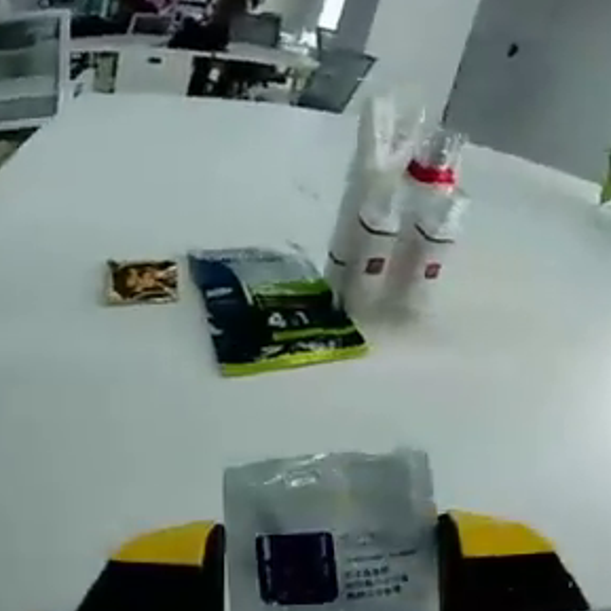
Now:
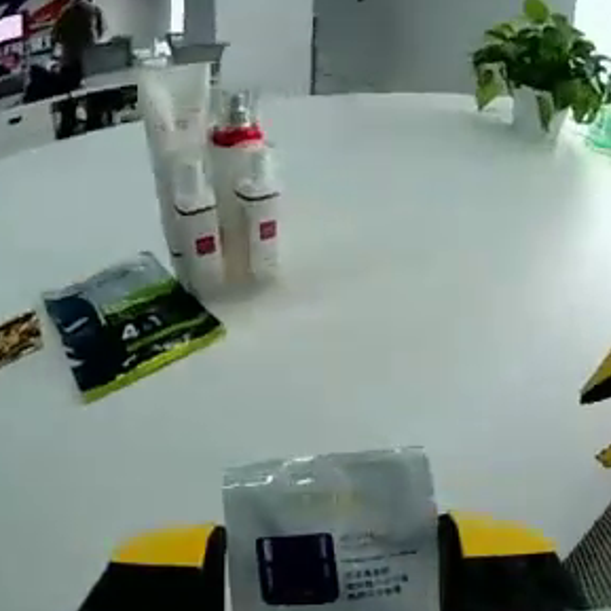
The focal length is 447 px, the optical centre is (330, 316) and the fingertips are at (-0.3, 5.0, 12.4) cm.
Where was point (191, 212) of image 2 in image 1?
[375, 231]
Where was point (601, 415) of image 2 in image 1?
out of view
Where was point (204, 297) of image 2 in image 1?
[352, 310]
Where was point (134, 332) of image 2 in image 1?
[281, 322]
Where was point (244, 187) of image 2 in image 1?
[428, 225]
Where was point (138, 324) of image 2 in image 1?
[286, 315]
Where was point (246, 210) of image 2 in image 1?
[419, 245]
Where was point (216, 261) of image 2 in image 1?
[378, 282]
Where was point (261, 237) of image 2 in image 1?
[424, 275]
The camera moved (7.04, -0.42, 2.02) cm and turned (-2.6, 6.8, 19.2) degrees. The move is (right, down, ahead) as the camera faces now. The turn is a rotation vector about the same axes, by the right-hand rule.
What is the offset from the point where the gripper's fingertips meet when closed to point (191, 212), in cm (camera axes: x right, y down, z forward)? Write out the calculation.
Match in image 1: (375, 231)
Lens distortion: too large to triangulate
Depth ≈ 30.4 cm
Right of the camera ≈ -10.0 cm
Down from the camera ≈ -7.5 cm
From the fingertips = (right, down, depth) - fingertips = (-10.0, -7.5, 30.4) - (-0.3, 5.0, 12.4) = (-9.7, -12.5, 18.0) cm
Between the fingers? no
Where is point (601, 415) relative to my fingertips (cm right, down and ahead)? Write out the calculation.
Match in image 1: out of view, so can't triangulate
Depth ≈ 26.1 cm
Right of the camera ≈ 18.6 cm
Down from the camera ≈ 6.8 cm
From the fingertips = (right, down, depth) - fingertips = (18.6, 6.8, 26.1) - (-0.3, 5.0, 12.4) = (18.9, 1.8, 13.7) cm
Between the fingers? no
